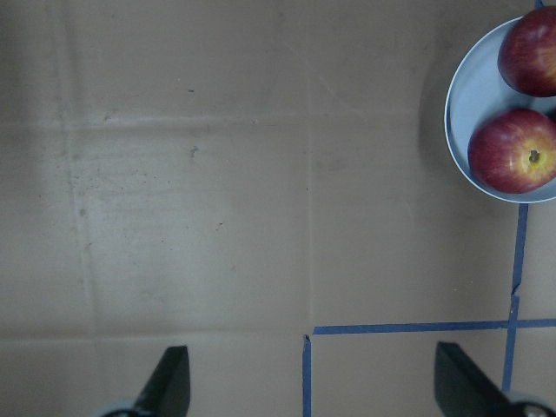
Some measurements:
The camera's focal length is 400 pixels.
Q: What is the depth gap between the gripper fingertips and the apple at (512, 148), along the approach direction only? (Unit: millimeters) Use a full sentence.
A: Projected onto the approach axis, the distance from the fingertips to the apple at (512, 148) comes to 204 mm.
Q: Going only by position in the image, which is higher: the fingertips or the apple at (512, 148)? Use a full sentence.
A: In the image, the apple at (512, 148) appears higher than the fingertips.
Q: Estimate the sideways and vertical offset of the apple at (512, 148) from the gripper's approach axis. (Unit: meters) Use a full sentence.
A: Aligning the claw with the apple at (512, 148) in the tool frame takes 0.194 m to the right and 0.094 m up.
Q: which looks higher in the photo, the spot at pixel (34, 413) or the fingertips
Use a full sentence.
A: The fingertips are higher in the photo.
